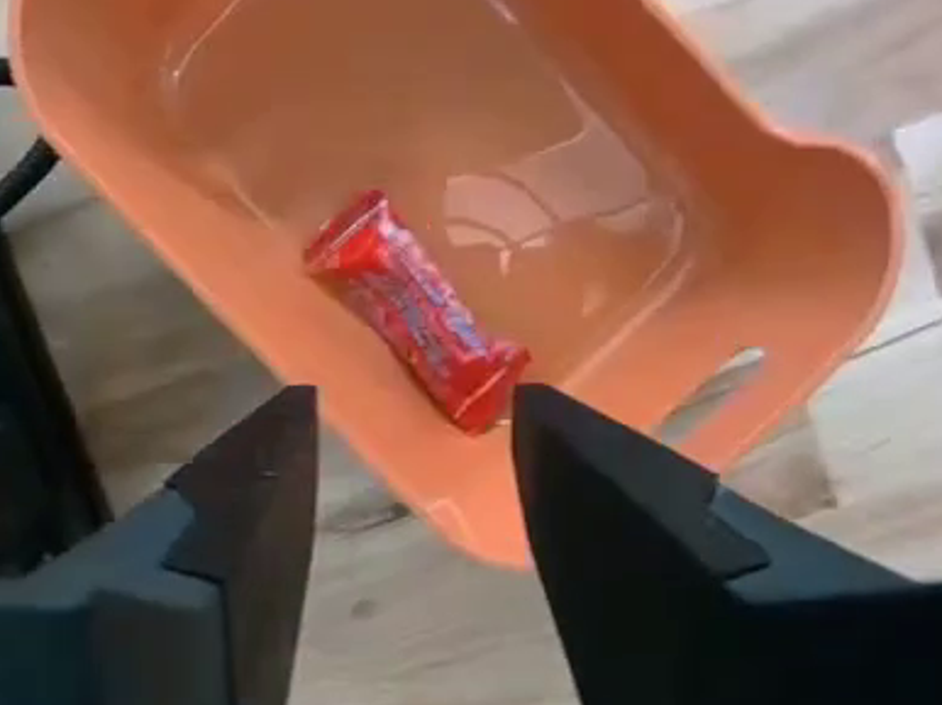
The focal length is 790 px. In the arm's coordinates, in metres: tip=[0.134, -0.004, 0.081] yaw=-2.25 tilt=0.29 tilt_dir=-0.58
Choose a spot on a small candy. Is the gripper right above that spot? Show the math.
Small candy: at (367, 257)
Where the gripper would land: (405, 339)
Error right in the picture ≈ -0.010 m
Error up in the picture ≈ 0.020 m
Picture right, in the arm's axes = (cos(yaw), sin(yaw)) = (cos(-2.25), sin(-2.25)) = (-0.628, -0.778)
Picture up, in the arm's axes = (-sin(yaw), cos(yaw)) = (0.778, -0.628)
Move = error right * picture right + error up * picture up = -0.010 * (-0.628, -0.778) + 0.020 * (0.778, -0.628) = (0.022, -0.005) m
Target = tip + move = (0.134, -0.004) + (0.022, -0.005) = (0.156, -0.009) m
Distance to move = sqrt(0.022^2 + (-0.005)^2) = 0.023 m
Lined up (within 0.02 m)? 0.023 >= 0.02, so no
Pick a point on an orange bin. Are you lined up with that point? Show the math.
Orange bin: at (367, 30)
Where the gripper would land: (405, 339)
Error right in the picture ≈ -0.010 m
Error up in the picture ≈ 0.078 m
Picture right, in the arm's axes = (cos(yaw), sin(yaw)) = (cos(-2.25), sin(-2.25)) = (-0.628, -0.778)
Picture up, in the arm's axes = (-sin(yaw), cos(yaw)) = (0.778, -0.628)
Move = error right * picture right + error up * picture up = -0.010 * (-0.628, -0.778) + 0.078 * (0.778, -0.628) = (0.067, -0.041) m
Target = tip + move = (0.134, -0.004) + (0.067, -0.041) = (0.201, -0.045) m
Distance to move = sqrt(0.067^2 + (-0.041)^2) = 0.079 m
Lined up (within 0.02 m)? 0.079 >= 0.02, so no
